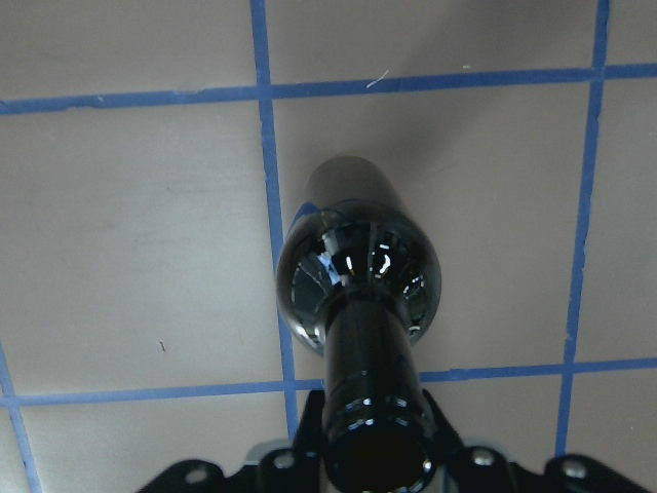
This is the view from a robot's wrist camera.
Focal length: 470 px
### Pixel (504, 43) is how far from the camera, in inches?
approx. 13.2 in

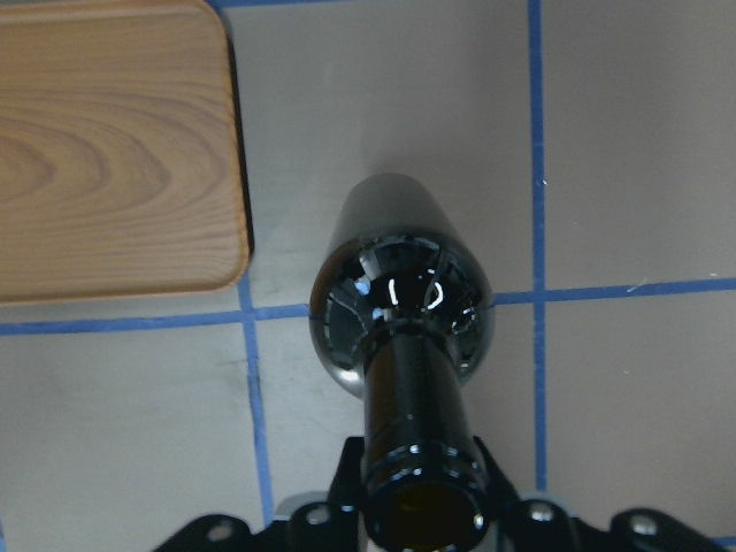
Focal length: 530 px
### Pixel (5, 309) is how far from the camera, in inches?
approx. 17.2 in

